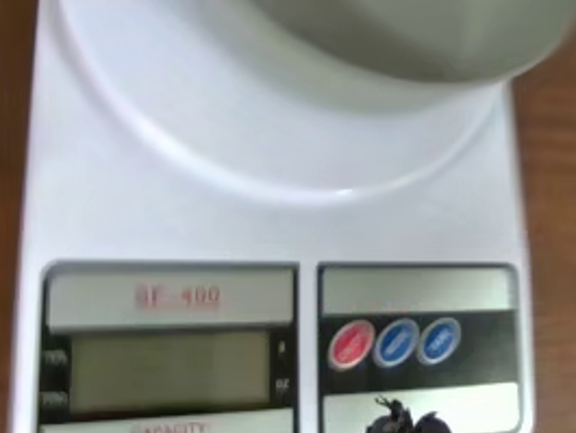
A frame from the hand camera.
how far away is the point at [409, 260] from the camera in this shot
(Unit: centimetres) The depth is 22.2 centimetres.
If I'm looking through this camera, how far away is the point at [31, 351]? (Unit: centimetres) 19.7 centimetres.
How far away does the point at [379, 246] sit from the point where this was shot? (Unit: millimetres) That's 220 millimetres.
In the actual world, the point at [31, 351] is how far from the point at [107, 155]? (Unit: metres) Somewhere around 0.055 metres.
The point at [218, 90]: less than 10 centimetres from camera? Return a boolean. false
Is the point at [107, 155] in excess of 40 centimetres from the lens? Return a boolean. false
